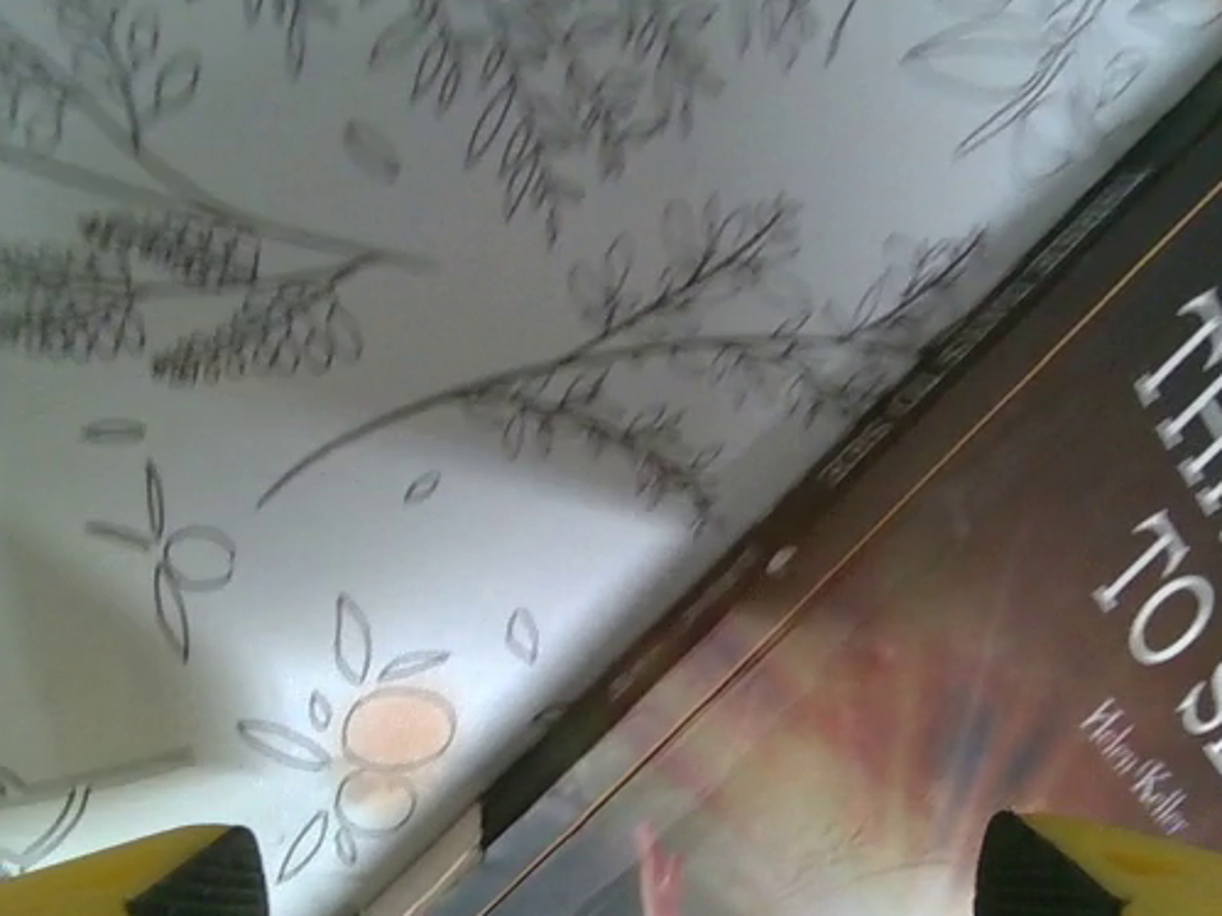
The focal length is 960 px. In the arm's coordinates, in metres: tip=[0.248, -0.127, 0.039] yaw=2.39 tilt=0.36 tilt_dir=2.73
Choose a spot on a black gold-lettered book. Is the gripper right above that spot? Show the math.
Black gold-lettered book: pixel (1076, 584)
Spot straight below the gripper: (555, 743)
Gap right in the image ~ 0.069 m
Gap up in the image ~ 0.013 m
Image right, in the arm's axes = (cos(yaw), sin(yaw)) = (cos(2.39), sin(2.39)) = (-0.731, 0.683)
Image up, in the arm's axes = (-sin(yaw), cos(yaw)) = (-0.683, -0.731)
Move = gap right * image right + gap up * image up = 0.069 * (-0.731, 0.683) + 0.013 * (-0.683, -0.731) = (-0.059, 0.038) m
Goal = tip + move = (0.248, -0.127) + (-0.059, 0.038) = (0.189, -0.089) m
Length of the move = sqrt((-0.059)**2 + 0.038**2) = 0.070 m
Lined up (within 0.02 m)? 0.070 >= 0.02, so no
